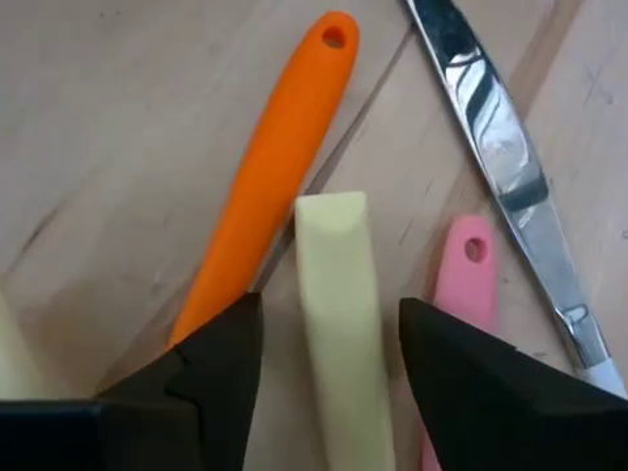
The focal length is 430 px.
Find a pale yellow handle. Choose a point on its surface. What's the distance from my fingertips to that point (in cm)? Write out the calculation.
Where the fingertips would meet: pixel (332, 313), depth ≈ 11.0 cm
Pale yellow handle: pixel (336, 288), depth ≈ 9.7 cm
Ahead = object depth − fingertip depth = 9.7 − 11.0 = -1.3 cm
Right of the fingertips ≈ 0.0 cm
Down from the fingertips ≈ -0.8 cm
Total distance = √(ahead² + right² + down²) = √((-1.3)² + 0.0² + (-0.8)²) = 1.5 cm
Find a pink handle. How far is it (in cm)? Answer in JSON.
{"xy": [466, 267], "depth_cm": 10.9}
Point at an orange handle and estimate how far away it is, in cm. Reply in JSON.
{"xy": [278, 170], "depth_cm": 10.3}
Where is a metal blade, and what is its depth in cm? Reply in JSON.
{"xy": [499, 144], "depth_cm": 11.7}
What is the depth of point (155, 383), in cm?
6.2
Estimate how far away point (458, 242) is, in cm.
11.0
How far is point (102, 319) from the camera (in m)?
0.100
